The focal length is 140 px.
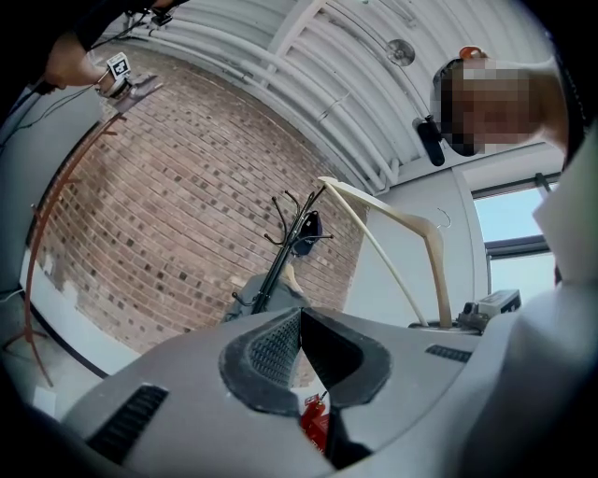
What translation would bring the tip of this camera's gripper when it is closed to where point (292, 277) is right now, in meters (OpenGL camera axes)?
(-0.039, -0.143, -0.575)

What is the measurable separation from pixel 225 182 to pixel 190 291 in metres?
0.713

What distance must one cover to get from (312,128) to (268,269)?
1.329 metres

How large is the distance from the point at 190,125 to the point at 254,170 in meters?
0.611

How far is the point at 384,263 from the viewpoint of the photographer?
4.082 feet

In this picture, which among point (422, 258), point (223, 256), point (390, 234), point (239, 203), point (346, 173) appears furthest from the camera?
point (346, 173)

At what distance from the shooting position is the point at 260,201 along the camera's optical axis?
95.8cm

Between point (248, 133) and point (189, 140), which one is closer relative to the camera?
point (189, 140)

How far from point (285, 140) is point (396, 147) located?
4.190ft

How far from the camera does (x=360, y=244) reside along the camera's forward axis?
1.539 m

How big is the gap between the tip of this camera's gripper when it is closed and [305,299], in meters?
0.530

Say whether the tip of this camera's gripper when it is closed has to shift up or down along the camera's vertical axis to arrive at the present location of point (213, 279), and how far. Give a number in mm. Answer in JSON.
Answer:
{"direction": "down", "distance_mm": 192}

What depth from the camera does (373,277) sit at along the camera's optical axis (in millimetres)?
1263

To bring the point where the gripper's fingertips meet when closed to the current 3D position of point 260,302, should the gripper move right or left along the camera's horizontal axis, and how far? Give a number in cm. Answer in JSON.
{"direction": "left", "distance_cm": 18.6}

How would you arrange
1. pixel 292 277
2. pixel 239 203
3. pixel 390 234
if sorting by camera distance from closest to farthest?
pixel 292 277
pixel 239 203
pixel 390 234

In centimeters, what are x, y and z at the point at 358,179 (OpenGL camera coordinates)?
(76.6, 76.3, -167.5)

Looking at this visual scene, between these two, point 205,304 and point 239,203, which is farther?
point 239,203

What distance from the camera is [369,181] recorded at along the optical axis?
1.487 metres

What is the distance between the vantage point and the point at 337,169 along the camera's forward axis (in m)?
1.479

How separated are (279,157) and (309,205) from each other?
2.029ft

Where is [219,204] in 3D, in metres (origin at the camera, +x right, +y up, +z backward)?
(-0.503, 0.210, -0.806)

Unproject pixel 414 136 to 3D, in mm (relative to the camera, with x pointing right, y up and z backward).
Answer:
(1248, 1105, -1074)

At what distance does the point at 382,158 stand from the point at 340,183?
128.2 cm

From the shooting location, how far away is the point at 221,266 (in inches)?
30.69

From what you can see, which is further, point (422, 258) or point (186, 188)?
point (422, 258)

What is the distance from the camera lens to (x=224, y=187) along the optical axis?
83.2 centimetres

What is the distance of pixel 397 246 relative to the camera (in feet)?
3.994
